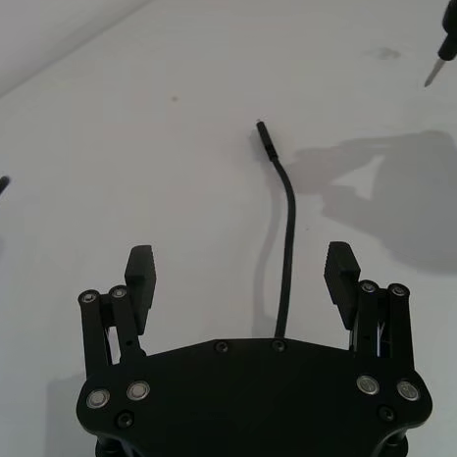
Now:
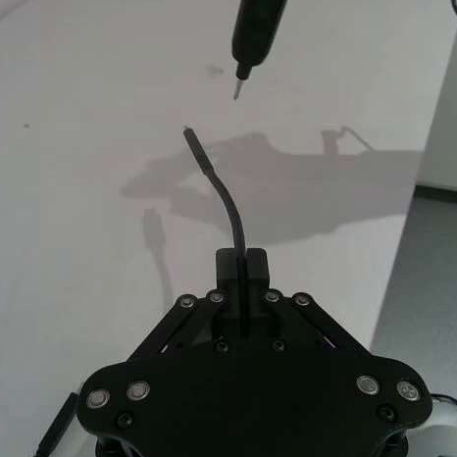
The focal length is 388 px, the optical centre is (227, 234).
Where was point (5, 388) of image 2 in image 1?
hidden
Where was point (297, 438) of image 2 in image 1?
on the gripper
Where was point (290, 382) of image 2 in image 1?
on the gripper
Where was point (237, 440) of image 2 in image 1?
on the gripper
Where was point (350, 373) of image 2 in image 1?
on the gripper
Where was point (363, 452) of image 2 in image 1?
on the gripper
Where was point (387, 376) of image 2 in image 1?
on the gripper
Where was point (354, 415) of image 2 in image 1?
on the gripper
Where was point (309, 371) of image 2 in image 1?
on the gripper
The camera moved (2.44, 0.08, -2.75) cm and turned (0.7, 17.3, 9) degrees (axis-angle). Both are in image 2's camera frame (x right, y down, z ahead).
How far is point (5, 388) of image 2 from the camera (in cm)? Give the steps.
Same point in image 1: hidden, so can't triangulate
Estimated depth ≈ 24.9 cm
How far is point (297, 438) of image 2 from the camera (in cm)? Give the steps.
Same point in image 1: it moves with the camera, so can't triangulate
Estimated depth ≈ 8.0 cm
